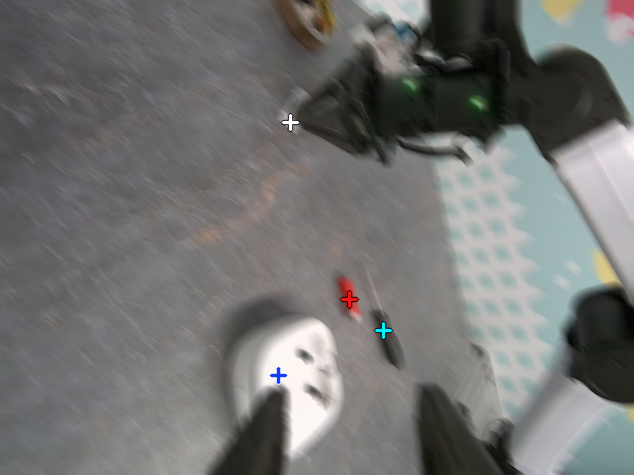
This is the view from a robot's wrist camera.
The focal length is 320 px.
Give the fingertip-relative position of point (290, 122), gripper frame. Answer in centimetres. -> Left 6.5cm, up 2.4cm, forward 31.4cm
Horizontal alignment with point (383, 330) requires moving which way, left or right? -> Right
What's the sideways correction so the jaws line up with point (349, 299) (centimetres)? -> Right 0.3cm
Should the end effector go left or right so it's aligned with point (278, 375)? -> Left
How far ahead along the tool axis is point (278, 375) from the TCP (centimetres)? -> Approximately 11.0cm
